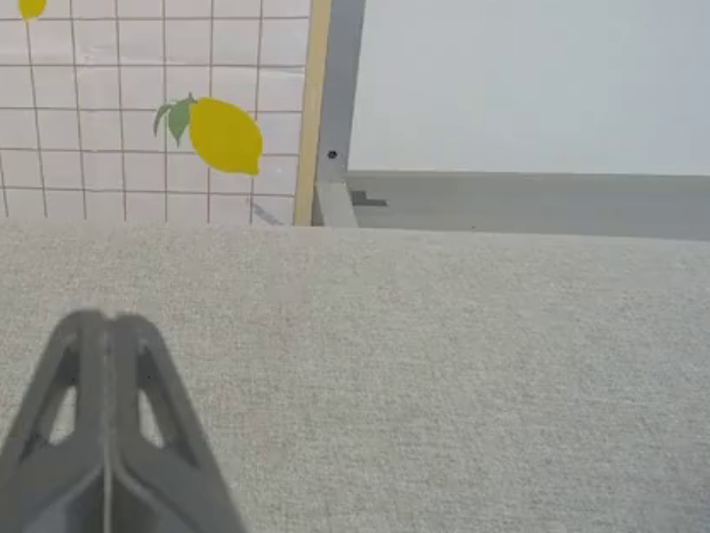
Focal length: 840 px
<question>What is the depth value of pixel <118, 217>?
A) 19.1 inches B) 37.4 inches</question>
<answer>B</answer>
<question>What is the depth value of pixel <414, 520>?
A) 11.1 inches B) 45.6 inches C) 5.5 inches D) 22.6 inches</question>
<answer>A</answer>
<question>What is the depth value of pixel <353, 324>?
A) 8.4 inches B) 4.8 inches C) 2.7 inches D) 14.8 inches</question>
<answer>D</answer>
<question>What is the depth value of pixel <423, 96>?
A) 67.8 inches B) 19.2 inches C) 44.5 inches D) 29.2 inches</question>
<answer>C</answer>
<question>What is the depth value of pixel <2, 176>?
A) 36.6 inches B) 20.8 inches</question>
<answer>A</answer>
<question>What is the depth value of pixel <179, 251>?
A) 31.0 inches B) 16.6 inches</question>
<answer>B</answer>
